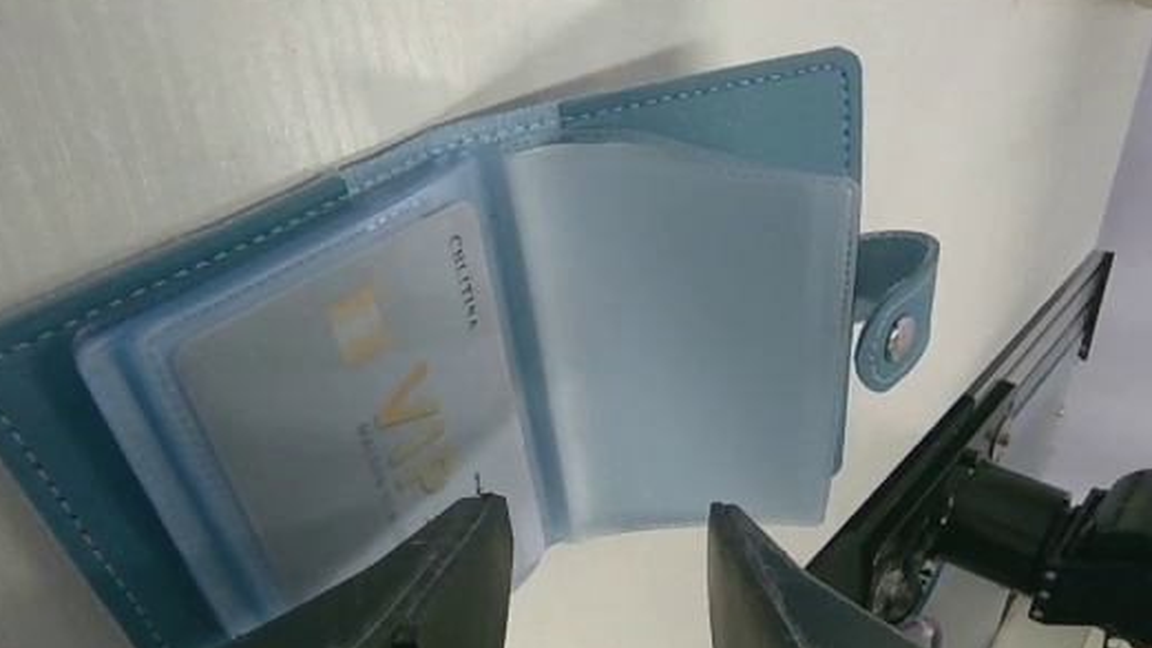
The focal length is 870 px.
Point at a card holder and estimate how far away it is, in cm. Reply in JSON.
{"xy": [580, 308], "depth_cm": 16.8}
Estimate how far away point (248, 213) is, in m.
0.125
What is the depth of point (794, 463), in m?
0.179
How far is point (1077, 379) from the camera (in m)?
0.730
